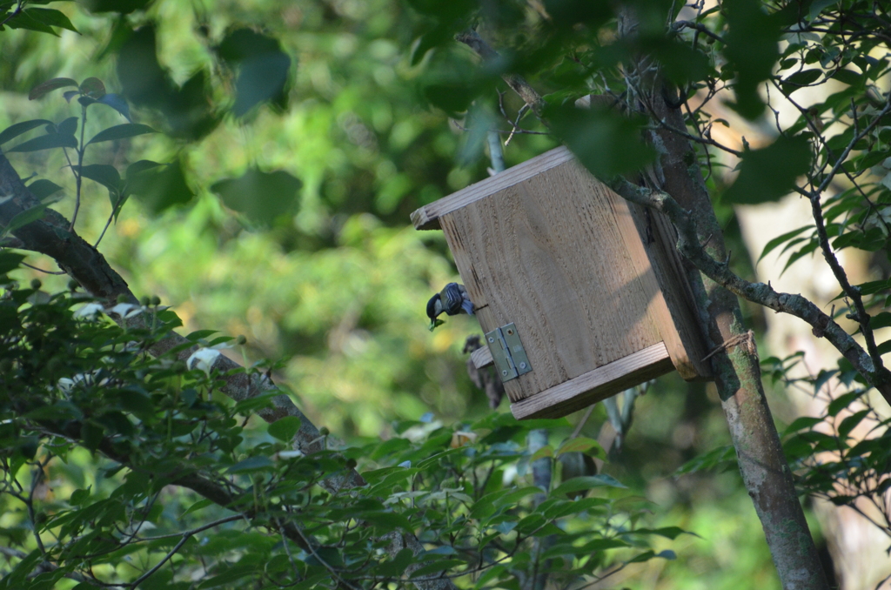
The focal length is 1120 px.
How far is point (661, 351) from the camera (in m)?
1.310
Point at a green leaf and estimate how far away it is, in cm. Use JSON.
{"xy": [601, 139], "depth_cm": 75.8}
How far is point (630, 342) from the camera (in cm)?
133.2
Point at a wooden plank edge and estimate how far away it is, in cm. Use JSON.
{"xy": [488, 187], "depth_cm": 138.7}
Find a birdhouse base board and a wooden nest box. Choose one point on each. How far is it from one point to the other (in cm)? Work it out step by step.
Birdhouse base board: pixel (596, 385), depth ≈ 132.4 cm
Wooden nest box: pixel (569, 284), depth ≈ 136.0 cm
Offset across the image ≈ 12.2 cm
Depth offset = 136.0 − 132.4 = 3.6 cm
Total distance = √(offset across the image² + depth offset²) = √(12.2² + 3.6²) = 12.7 cm
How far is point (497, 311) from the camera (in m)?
1.366
